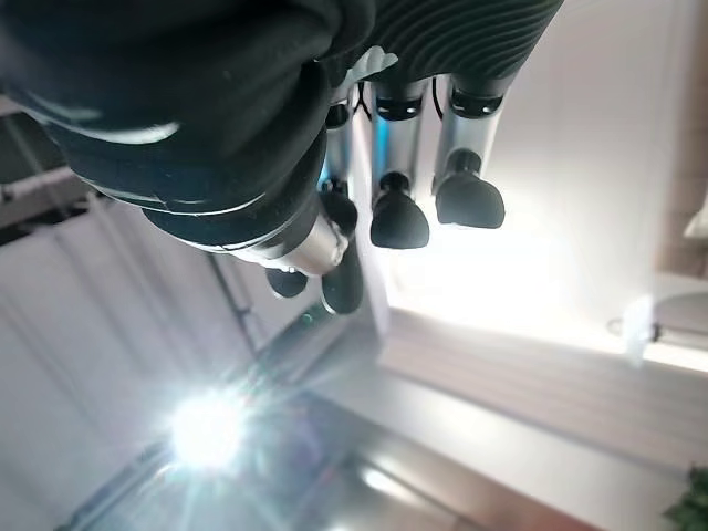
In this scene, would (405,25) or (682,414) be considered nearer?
(405,25)

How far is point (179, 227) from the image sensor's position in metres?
0.075

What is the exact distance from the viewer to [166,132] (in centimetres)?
5.2

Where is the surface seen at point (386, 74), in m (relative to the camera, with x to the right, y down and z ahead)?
(0.013, -0.057, 0.096)

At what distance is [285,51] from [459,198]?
101mm

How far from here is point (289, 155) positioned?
0.066 metres

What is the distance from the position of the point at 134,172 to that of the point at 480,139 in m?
0.121

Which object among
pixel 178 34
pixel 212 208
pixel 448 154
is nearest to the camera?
pixel 178 34

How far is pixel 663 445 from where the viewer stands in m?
1.711

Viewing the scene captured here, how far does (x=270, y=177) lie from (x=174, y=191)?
0.68 inches

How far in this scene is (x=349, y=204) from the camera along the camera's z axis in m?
0.135

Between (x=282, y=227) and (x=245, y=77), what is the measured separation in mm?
35

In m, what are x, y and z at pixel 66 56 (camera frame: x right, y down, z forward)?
(-0.033, -0.027, 0.041)

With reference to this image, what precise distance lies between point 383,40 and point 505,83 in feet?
0.159

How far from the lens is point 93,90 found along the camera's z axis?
1.76 inches

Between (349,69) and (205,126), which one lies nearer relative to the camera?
(205,126)

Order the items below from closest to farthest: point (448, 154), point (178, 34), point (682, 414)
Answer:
point (178, 34) < point (448, 154) < point (682, 414)

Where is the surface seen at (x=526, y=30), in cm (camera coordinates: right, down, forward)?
(4.4, -5.9, 8.2)

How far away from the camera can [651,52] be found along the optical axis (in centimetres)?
125.9

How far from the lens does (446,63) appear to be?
0.093 metres

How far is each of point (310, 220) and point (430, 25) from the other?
5.3 centimetres

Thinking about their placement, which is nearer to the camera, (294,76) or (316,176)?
(294,76)

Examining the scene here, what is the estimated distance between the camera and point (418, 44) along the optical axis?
85 millimetres
